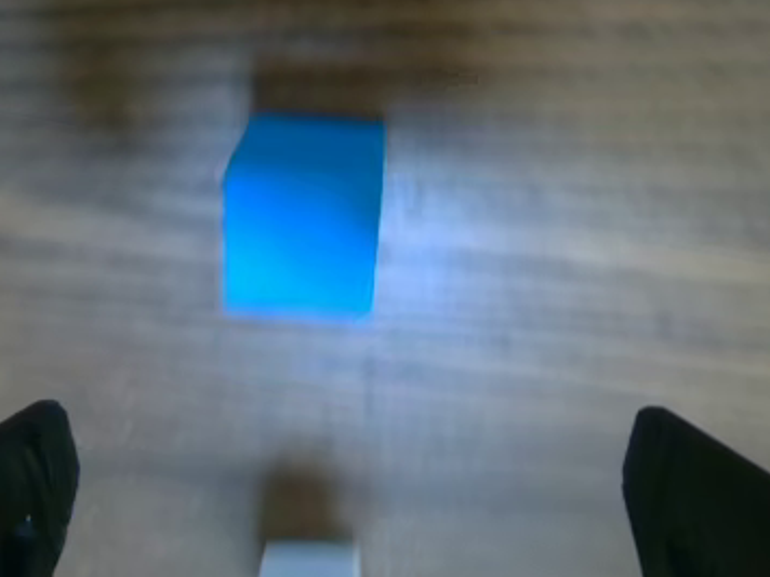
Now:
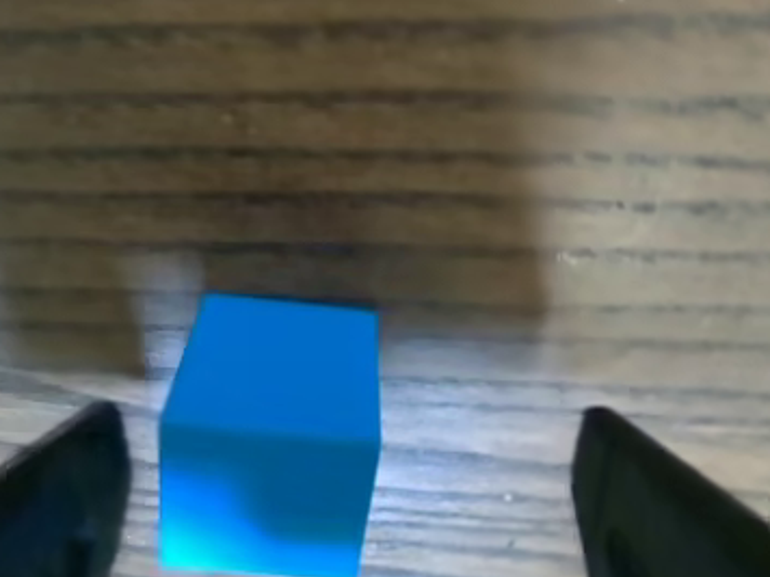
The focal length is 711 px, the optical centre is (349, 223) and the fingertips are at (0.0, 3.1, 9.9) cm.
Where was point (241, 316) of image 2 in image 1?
[280, 123]
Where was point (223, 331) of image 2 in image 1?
[268, 131]
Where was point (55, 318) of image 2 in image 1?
[134, 140]
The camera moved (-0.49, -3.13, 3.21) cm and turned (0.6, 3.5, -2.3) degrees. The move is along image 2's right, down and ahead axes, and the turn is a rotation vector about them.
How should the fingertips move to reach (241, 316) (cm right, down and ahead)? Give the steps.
Match in image 1: (280, 123)
Lens distortion: small
Corrected for the turn = (280, 123) rotated by (-0.6, -3.5, 2.3) degrees = (240, 126)
Disparity in y = 126 - 316 = -190 px
Pixels from centre = 126 - 223 = -97 px
Depth = (focal length * move down - pixels from centre * move ahead) / disparity = (711 * (-3.13) - (-97) * 3.21) / (-190) = (-2225.43 - (-311.37)) / (-190) = -1914.06 / (-190) = 10.1 cm
Right of the camera = (x - centre x) * depth / focal length = (241 - 349) * 10.1 / 711 = -1.5 cm
Down from the camera = (y - centre y) * depth / focal length = (316 - 223) * 10.1 / 711 = 1.3 cm
Offset = (right, down, depth) - fingertips = (-1.5, 1.3, 10.1) - (0.0, 3.1, 9.9) = (-1.5, -1.8, 0.2) cm
Between the fingers? maybe
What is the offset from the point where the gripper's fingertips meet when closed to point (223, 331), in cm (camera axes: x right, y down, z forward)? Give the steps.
Match in image 1: (268, 131)
Lens distortion: small
Corrected for the turn = (268, 131) rotated by (-0.6, -3.5, 2.3) degrees = (227, 134)
Disparity in y = 134 - 331 = -197 px
Pixels from centre = 134 - 223 = -89 px
Depth = (focal length * move down - pixels from centre * move ahead) / disparity = (711 * (-3.13) - (-89) * 3.21) / (-197) = (-2225.43 - (-285.69)) / (-197) = -1939.74 / (-197) = 9.8 cm
Right of the camera = (x - centre x) * depth / focal length = (223 - 349) * 9.8 / 711 = -1.7 cm
Down from the camera = (y - centre y) * depth / focal length = (331 - 223) * 9.8 / 711 = 1.5 cm
Offset = (right, down, depth) - fingertips = (-1.7, 1.5, 9.8) - (0.0, 3.1, 9.9) = (-1.7, -1.6, -0.1) cm
Between the fingers? maybe
